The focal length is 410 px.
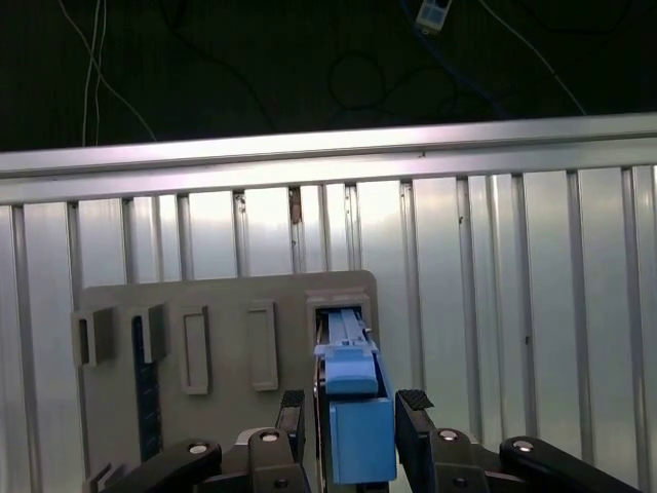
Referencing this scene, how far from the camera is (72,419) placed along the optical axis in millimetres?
290

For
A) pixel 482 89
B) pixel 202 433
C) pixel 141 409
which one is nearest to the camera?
pixel 141 409

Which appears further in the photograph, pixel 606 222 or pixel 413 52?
pixel 413 52

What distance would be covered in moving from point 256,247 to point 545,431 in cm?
24.6

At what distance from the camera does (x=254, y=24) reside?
1.099 metres

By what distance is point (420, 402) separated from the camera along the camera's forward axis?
13.9 cm

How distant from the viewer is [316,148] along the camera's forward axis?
0.288 meters

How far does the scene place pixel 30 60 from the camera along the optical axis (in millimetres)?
1113

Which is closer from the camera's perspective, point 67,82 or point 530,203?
point 530,203

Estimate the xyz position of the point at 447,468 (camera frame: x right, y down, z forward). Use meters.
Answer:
(0.028, 0.051, 0.095)

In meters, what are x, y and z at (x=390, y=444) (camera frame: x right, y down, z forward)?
(0.021, 0.062, 0.131)

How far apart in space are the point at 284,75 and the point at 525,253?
3.184ft

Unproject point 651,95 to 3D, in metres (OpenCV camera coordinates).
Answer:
(0.881, -0.423, 1.092)

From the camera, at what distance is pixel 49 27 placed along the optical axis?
1.112 meters

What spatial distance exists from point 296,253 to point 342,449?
6.96 inches

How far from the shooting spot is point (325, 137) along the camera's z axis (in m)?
0.288

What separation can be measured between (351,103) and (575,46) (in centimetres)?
62.9

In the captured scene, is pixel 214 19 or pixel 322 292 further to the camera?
pixel 214 19

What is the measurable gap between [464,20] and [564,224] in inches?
40.55

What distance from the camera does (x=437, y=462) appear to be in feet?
0.318

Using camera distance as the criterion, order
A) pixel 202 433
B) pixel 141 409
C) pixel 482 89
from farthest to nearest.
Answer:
pixel 482 89 → pixel 202 433 → pixel 141 409

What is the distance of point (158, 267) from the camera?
0.953 feet

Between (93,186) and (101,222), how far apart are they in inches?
1.03
